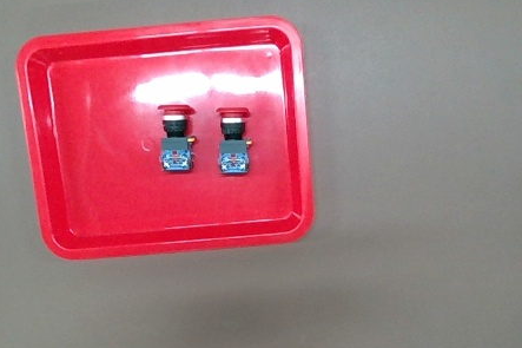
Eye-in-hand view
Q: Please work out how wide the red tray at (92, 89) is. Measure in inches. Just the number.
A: 13.0
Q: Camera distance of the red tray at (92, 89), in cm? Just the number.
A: 55.4
